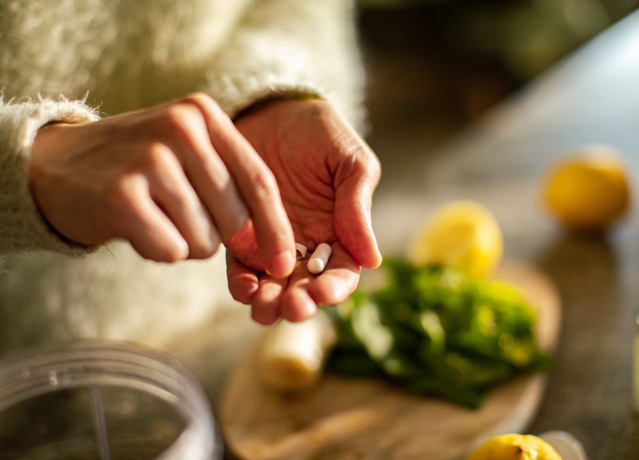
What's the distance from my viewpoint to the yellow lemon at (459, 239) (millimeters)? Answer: 696
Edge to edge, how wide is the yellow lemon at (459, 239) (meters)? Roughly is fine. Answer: 0.07
